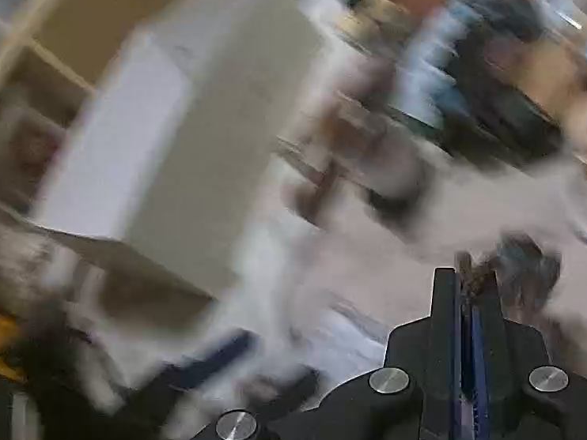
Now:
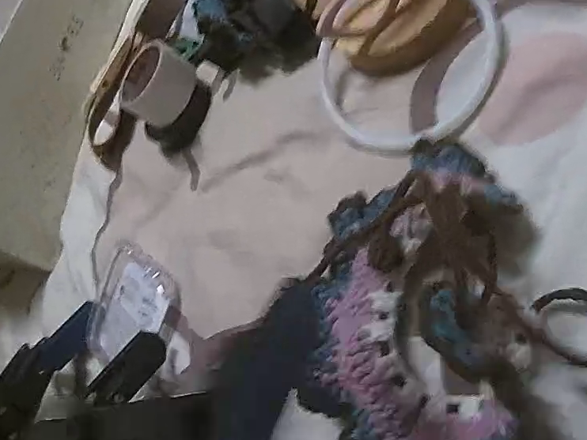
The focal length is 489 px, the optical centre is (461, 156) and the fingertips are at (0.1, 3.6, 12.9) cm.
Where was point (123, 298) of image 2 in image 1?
[323, 343]
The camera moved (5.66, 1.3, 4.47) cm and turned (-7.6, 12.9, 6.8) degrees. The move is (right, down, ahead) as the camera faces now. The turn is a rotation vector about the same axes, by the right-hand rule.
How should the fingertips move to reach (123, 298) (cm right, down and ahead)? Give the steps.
Match in image 1: (323, 343)
Lens distortion: too large to triangulate
Depth: about 23.1 cm
Right of the camera: about -20.2 cm
Down from the camera: about 8.4 cm
From the fingertips = (right, down, depth) - fingertips = (-20.2, 8.4, 23.1) - (0.1, 3.6, 12.9) = (-20.3, 4.8, 10.2) cm
Between the fingers? no
